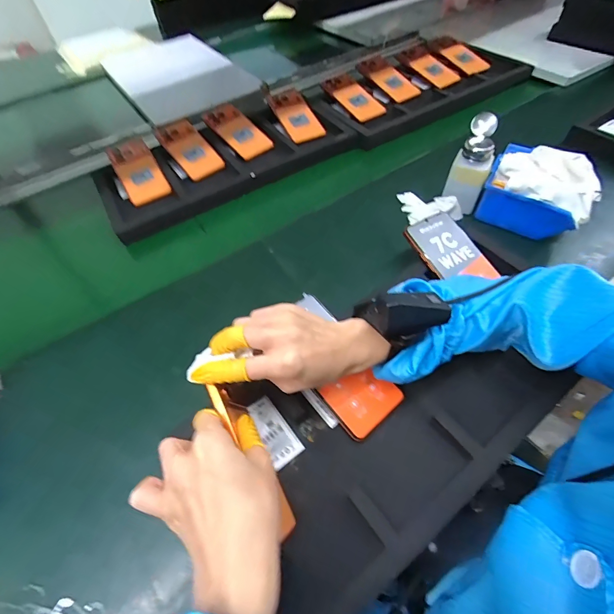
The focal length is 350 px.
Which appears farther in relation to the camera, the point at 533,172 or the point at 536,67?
the point at 536,67

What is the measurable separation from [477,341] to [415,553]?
192mm

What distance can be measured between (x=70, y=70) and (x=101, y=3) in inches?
44.87

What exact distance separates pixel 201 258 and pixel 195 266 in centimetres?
1.8

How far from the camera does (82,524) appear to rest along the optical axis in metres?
0.340

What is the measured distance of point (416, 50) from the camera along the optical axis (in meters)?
0.821

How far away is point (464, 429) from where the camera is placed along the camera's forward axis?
34.5 centimetres

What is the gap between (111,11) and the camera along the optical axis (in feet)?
5.597

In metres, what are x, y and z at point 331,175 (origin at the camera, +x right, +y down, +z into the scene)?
(0.045, -0.239, 0.628)

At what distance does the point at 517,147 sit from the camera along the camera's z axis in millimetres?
531

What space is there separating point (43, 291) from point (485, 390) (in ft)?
2.757

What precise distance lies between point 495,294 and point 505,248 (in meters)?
0.254

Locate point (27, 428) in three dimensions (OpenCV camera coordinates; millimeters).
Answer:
(-318, 138, 394)

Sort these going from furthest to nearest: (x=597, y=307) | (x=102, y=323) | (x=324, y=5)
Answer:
(x=324, y=5), (x=102, y=323), (x=597, y=307)

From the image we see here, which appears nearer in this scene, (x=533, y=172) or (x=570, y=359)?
(x=570, y=359)

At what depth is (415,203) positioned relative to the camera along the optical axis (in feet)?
1.832

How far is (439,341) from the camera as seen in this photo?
0.326 metres

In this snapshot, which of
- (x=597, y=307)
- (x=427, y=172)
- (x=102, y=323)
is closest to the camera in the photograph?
(x=597, y=307)

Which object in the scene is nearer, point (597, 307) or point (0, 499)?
point (597, 307)

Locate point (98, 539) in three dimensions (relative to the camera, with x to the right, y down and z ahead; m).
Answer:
(-0.201, 0.225, 0.334)

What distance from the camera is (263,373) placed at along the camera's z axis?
0.933ft

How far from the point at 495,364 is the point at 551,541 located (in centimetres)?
19.6

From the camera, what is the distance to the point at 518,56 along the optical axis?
2.514 ft
